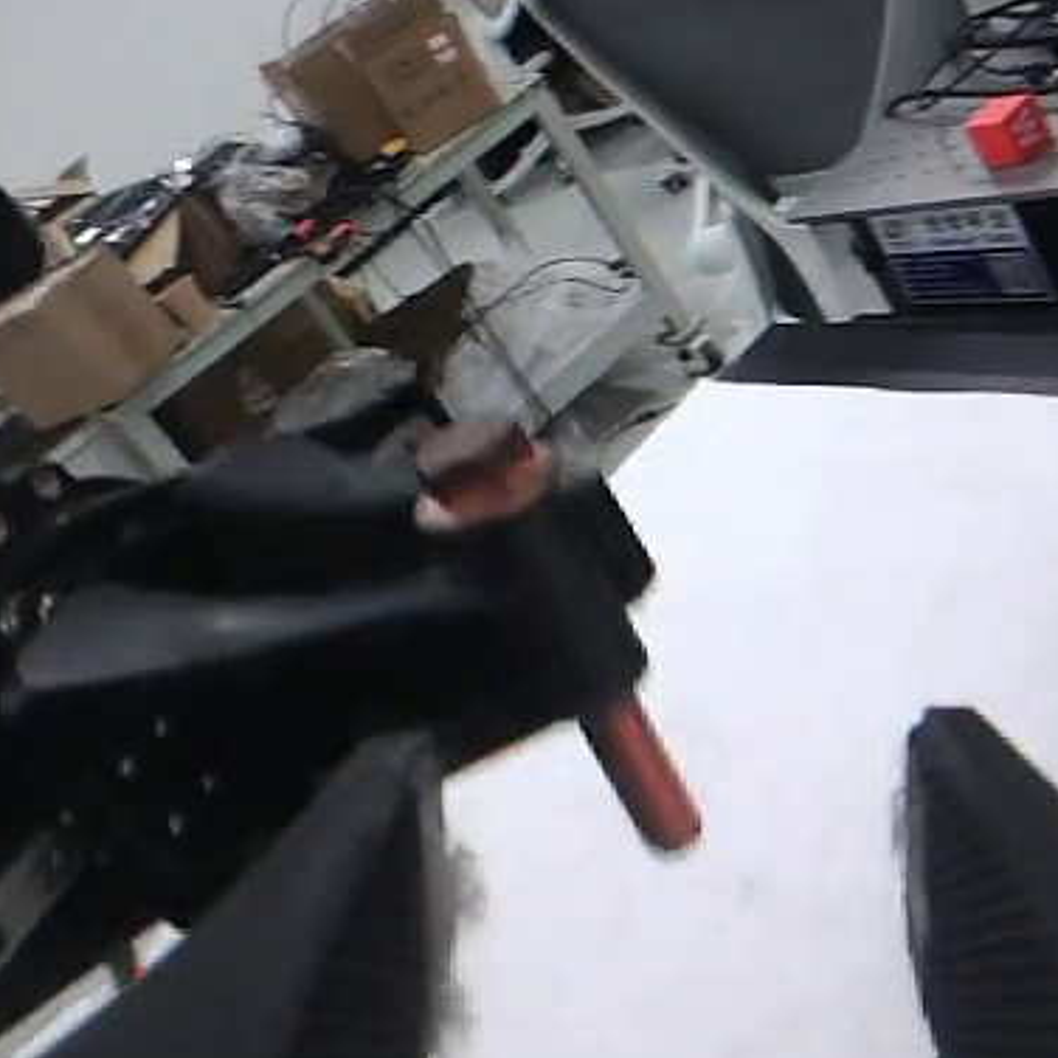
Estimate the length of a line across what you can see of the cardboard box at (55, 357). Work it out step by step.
True size ≈ 24.8 cm
Edges: (9, 397), (139, 286)
Size in pixels = √((139 - 9)² + (397 - 286)²) = 171 px
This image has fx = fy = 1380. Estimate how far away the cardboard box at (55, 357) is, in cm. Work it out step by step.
Depth = focal length · true size / size in pixels = 1380 · 24.8 / 171 = 200.1 cm
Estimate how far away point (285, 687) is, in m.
0.193
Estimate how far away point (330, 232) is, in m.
2.182
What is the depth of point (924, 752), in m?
0.109
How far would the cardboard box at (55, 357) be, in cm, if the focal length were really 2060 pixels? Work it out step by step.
Depth = focal length · true size / size in pixels = 2060 · 24.8 / 171 = 298.8 cm
